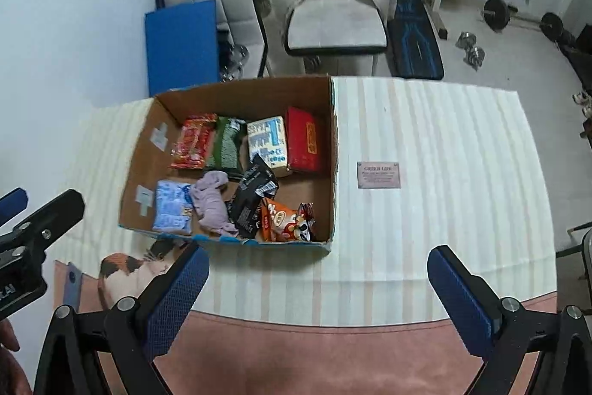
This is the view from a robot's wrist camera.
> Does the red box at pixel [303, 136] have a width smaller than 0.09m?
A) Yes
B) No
A)
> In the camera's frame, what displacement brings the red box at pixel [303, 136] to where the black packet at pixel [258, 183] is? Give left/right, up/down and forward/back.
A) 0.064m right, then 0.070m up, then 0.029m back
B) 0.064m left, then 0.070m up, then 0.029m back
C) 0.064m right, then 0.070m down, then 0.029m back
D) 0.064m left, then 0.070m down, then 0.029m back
D)
